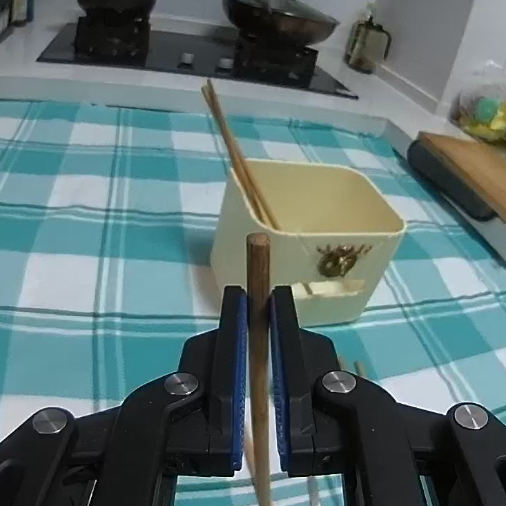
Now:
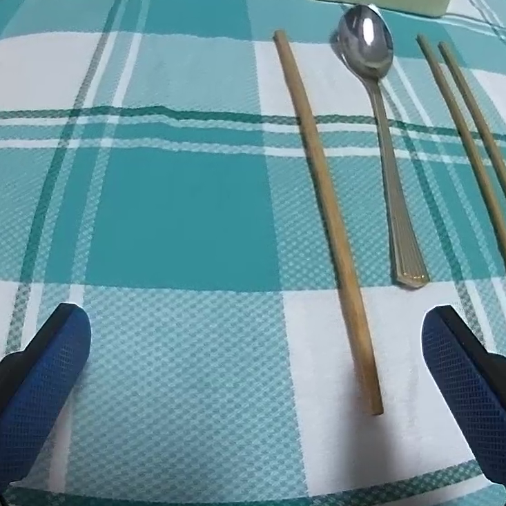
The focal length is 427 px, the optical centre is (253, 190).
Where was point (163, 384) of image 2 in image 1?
out of view
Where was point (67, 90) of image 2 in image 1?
hidden
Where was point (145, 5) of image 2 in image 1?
[120, 362]
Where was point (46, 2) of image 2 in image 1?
[31, 344]
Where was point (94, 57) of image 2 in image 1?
hidden
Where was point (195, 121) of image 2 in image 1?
[185, 494]
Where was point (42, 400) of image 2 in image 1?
on the gripper
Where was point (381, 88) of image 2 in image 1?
hidden
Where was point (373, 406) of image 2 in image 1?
out of view
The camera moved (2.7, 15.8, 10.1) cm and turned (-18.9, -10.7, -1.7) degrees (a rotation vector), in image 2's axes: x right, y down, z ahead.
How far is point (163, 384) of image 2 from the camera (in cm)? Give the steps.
In image 1: out of view, so can't triangulate
Depth by eye ≈ 12.5 cm
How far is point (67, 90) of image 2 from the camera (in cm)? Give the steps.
In image 1: hidden, so can't triangulate
Depth by eye ≈ 21.1 cm
